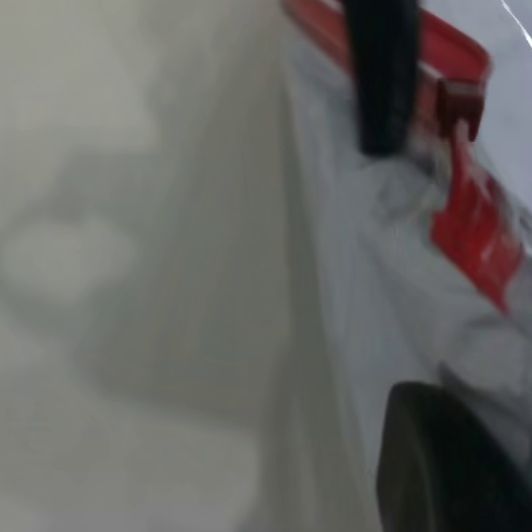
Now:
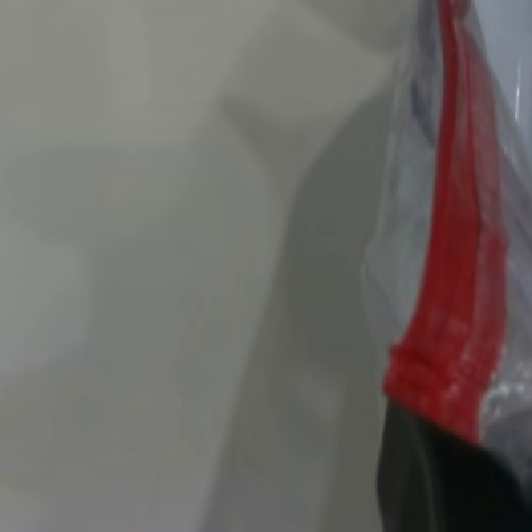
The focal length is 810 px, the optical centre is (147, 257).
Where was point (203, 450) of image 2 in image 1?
out of view
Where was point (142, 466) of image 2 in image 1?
out of view
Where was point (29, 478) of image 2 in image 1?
out of view
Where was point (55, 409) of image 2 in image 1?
out of view
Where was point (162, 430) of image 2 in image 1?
out of view
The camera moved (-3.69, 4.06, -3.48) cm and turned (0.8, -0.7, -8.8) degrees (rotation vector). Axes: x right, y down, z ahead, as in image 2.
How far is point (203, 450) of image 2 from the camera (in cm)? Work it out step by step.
In image 1: out of view, so can't triangulate
Depth by eye ≈ 24.0 cm
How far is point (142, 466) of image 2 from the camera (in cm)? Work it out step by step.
In image 1: out of view, so can't triangulate
Depth by eye ≈ 23.8 cm
